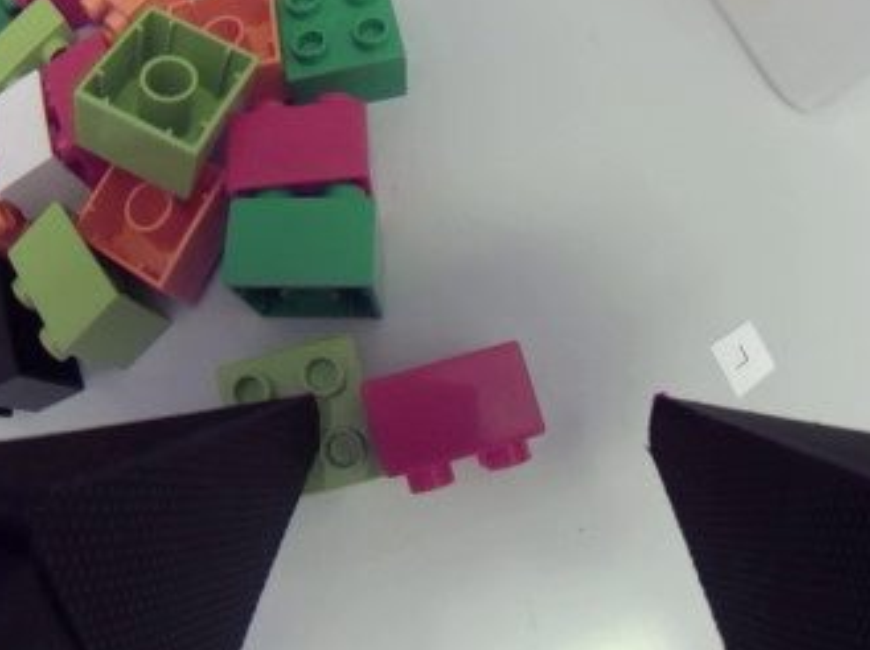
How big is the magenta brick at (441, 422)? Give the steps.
Actual size ≈ 3.2 cm
Edges: (373, 442), (536, 396)
Size in the image = √((536 − 373)² + (442 − 396)²) = 169 px
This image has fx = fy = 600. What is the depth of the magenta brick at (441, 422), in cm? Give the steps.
Distance from the camera = focal length × actual size / size in the image = 600 × 3.2 / 169 = 11.4 cm
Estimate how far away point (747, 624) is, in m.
0.07
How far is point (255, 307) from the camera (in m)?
0.14
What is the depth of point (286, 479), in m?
0.09
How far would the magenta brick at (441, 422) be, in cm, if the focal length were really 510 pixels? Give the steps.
Distance from the camera = focal length × actual size / size in the image = 510 × 3.2 / 169 = 9.7 cm
